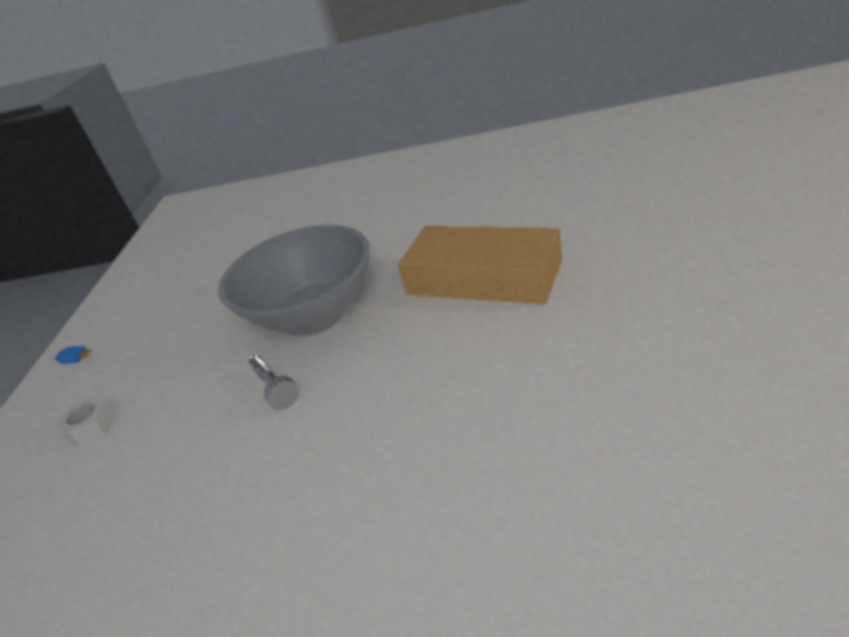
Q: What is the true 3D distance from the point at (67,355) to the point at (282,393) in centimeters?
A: 19.5
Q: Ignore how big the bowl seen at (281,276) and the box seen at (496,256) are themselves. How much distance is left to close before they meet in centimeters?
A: 1.9
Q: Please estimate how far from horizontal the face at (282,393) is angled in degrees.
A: 89
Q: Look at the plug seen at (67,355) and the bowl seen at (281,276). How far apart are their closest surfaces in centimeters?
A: 12.0
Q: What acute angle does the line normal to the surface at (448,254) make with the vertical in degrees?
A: 0
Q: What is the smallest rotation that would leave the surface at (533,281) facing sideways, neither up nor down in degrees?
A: 0
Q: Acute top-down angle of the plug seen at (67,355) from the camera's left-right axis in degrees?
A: 8
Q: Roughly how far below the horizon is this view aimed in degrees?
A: 37
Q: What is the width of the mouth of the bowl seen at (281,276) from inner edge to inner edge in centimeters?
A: 9.3
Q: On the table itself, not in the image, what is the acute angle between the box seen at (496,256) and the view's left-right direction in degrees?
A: 22
